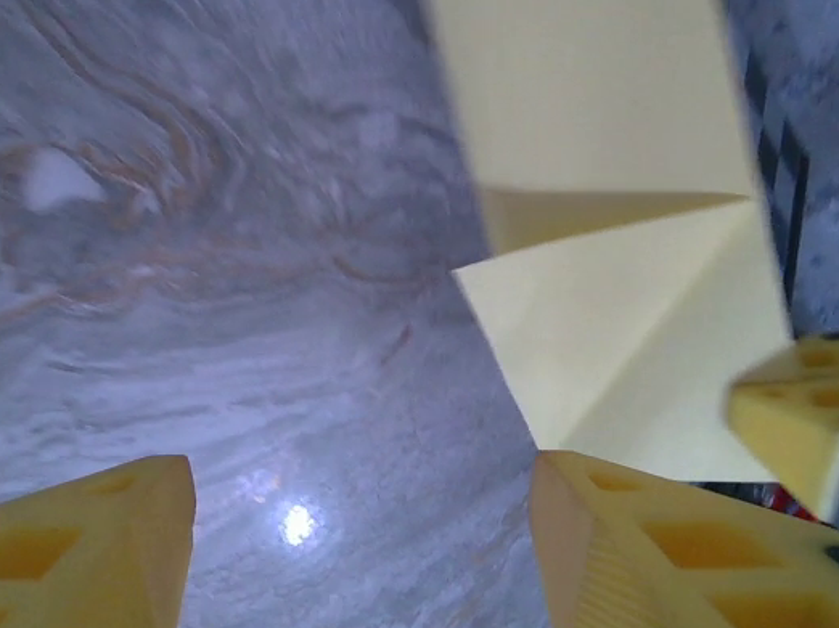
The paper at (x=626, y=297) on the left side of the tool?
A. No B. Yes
A

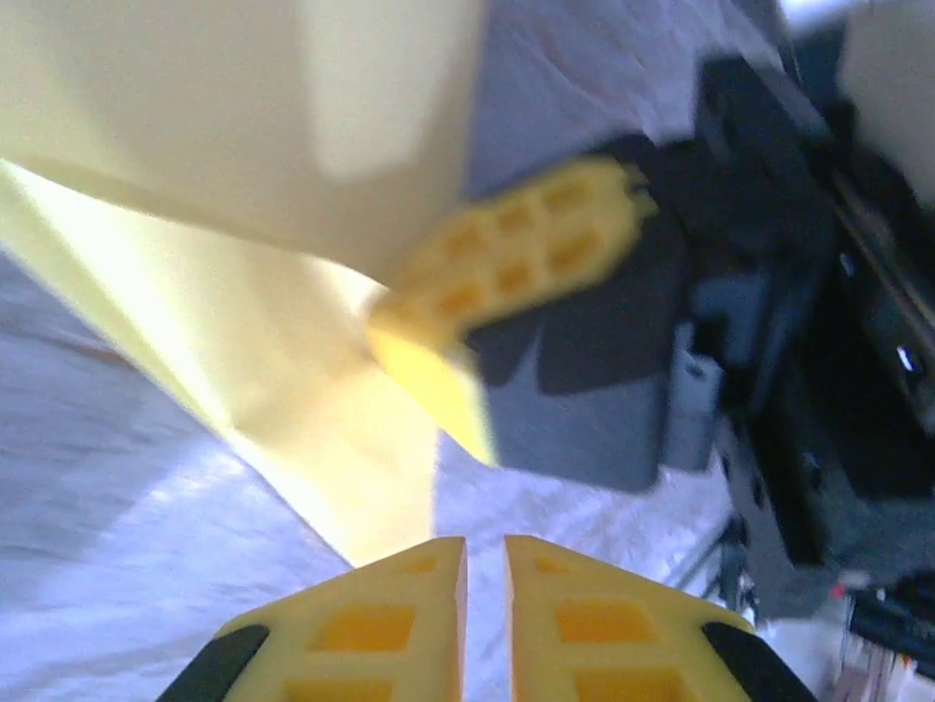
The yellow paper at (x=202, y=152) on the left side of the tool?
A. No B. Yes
B

